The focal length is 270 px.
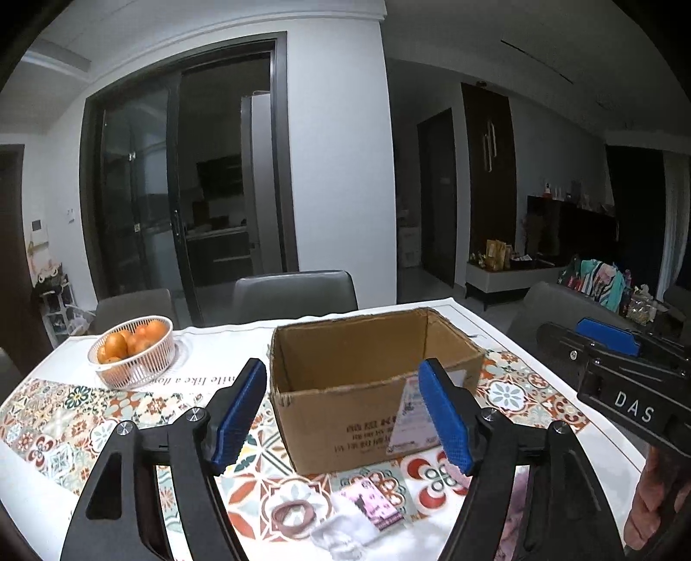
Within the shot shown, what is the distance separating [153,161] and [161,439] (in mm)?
1844

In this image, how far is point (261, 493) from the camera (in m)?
0.246

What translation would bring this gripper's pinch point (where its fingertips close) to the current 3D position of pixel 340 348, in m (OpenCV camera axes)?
(-0.003, 0.045, 0.247)

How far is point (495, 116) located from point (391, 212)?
1970 millimetres

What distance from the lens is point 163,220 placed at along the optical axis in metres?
1.362

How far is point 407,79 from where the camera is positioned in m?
2.127

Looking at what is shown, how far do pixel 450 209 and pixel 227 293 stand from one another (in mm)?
2803

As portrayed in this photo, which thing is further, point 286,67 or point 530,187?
point 530,187

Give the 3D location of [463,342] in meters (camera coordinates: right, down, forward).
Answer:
(0.148, 0.060, 0.297)

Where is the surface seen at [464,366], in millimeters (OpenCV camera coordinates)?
(127, 76, 251)

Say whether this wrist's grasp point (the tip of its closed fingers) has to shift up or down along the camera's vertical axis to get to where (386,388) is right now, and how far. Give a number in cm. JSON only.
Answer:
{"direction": "down", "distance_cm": 5.5}

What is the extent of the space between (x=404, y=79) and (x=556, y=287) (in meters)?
2.841

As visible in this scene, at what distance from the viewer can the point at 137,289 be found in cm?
146.4

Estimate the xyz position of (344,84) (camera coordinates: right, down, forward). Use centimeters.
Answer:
(1.3, -118.6, 116.3)

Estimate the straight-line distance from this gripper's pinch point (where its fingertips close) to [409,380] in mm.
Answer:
136

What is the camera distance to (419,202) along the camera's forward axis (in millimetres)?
3519

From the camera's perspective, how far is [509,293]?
2.304 metres

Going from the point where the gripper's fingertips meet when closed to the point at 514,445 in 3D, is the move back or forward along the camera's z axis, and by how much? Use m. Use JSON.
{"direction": "back", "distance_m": 0.074}

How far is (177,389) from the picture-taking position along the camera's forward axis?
0.430 m

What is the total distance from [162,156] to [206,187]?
2031 millimetres

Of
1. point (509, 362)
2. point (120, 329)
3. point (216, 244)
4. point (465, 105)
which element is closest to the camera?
point (509, 362)

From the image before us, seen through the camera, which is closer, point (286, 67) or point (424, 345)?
point (424, 345)

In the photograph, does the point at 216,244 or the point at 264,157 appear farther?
the point at 216,244

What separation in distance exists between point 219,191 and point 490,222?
330.7 cm

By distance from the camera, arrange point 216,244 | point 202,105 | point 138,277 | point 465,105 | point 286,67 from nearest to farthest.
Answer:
1. point 286,67
2. point 138,277
3. point 465,105
4. point 202,105
5. point 216,244

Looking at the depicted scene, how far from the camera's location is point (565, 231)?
7.676 ft

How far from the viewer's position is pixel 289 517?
0.217 m
